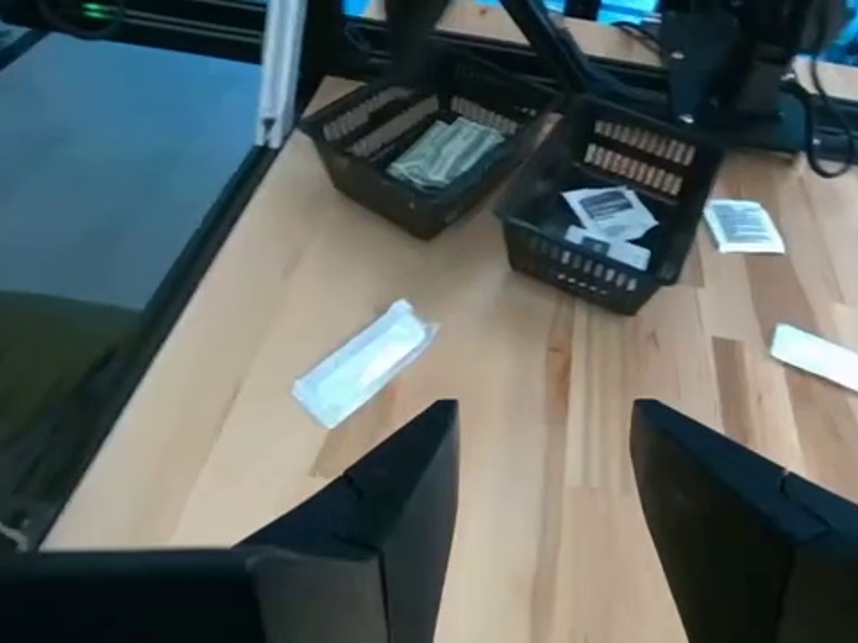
Would a gripper nudging the narrow white strip wrapper seen at (799, 349) straight to the image's closest side edge push it left or right? Answer: right
If the photo were mistakenly rotated 180 degrees and then flipped top-to-bottom, which side of centre would the narrow white strip wrapper seen at (799, 349) be on, left or right? Answer: left
